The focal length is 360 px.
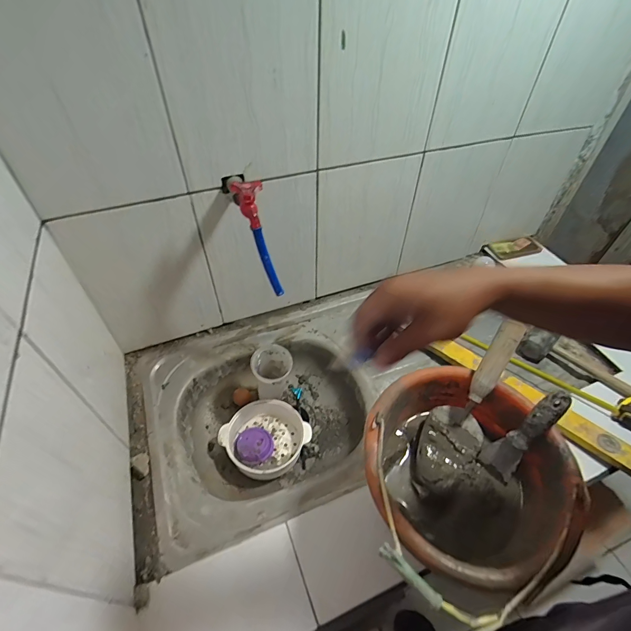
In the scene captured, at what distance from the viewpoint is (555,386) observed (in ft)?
2.62

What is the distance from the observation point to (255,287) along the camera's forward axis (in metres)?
0.87

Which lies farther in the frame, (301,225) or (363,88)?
(301,225)

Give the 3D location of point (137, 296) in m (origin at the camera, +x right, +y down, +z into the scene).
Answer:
(-0.381, -0.041, 0.767)

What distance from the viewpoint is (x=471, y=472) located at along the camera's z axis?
0.55 meters

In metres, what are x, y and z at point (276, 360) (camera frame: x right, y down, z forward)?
(-0.090, 0.104, 0.833)

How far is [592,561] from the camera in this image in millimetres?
1149

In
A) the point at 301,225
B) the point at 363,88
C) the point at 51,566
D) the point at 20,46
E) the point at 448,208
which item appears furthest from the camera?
the point at 448,208

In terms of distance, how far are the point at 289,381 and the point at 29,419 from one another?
0.60 metres

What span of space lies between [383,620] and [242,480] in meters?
0.73

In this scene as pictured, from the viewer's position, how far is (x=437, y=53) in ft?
2.02

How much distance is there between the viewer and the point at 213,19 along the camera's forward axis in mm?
497

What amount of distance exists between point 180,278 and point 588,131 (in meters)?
1.12

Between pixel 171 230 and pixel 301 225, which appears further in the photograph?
pixel 301 225

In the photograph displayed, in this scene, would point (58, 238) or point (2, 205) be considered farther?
point (58, 238)

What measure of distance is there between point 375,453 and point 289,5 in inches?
25.39

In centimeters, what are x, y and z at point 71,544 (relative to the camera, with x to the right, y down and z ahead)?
(-27.8, 26.0, 40.8)

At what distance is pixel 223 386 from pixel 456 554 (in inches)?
24.09

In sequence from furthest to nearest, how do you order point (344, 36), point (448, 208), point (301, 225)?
point (448, 208) > point (301, 225) > point (344, 36)

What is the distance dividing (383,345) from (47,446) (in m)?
0.41

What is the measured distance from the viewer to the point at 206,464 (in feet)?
2.59

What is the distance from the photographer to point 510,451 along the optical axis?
1.776 feet

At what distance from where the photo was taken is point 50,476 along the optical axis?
1.343 ft
